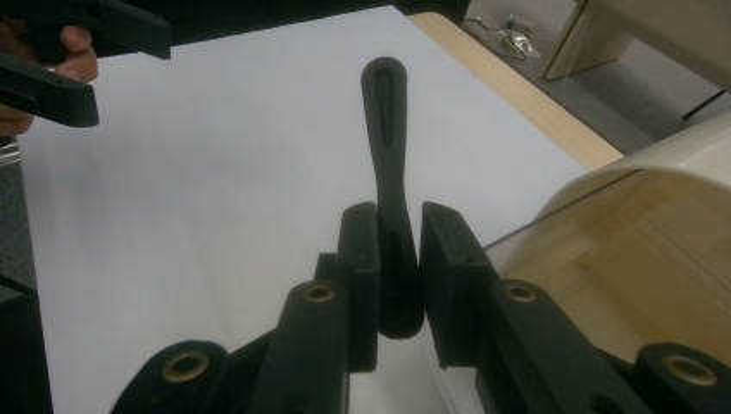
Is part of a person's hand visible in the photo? Yes, at the upper left.
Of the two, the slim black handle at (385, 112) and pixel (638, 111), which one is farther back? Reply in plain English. Given the slim black handle at (385, 112) and pixel (638, 111), the farther one from the lens is pixel (638, 111).
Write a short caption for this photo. Gripper jaws around a slim dark handle
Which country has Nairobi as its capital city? Kenya
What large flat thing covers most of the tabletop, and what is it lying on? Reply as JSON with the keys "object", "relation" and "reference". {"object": "white sheet", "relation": "on", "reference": "table"}
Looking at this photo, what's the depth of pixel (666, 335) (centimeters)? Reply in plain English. From the lens, pixel (666, 335) is about 27.3 centimetres away.
